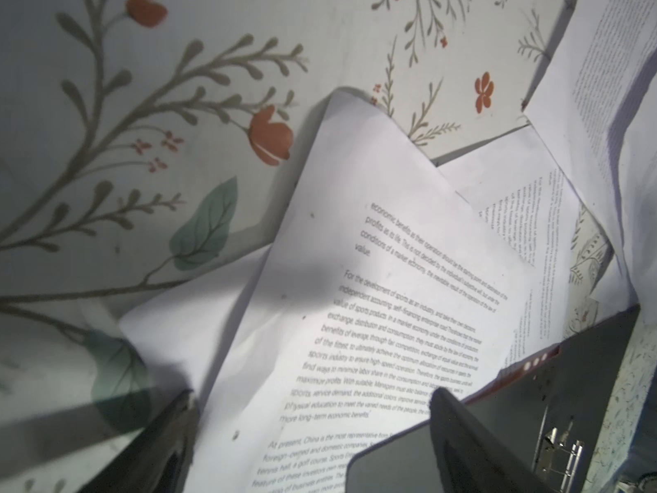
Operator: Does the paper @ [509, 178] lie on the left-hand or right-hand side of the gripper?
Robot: right
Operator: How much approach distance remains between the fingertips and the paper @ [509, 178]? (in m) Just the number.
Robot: 0.103
